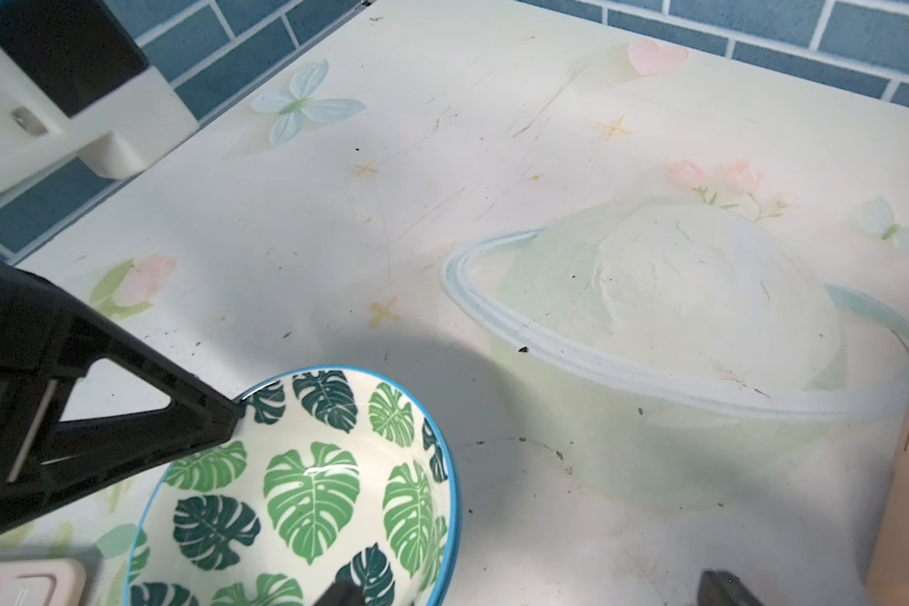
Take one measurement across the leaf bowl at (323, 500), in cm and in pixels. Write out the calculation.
Physical span ≈ 12.6 cm
Opposite edges: (130, 560), (459, 526)
Span in the image = sqrt((459 - 130)^2 + (560 - 526)^2) = 331 px
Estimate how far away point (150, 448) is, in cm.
16.5
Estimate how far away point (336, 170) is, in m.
0.385
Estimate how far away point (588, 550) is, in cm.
22.0
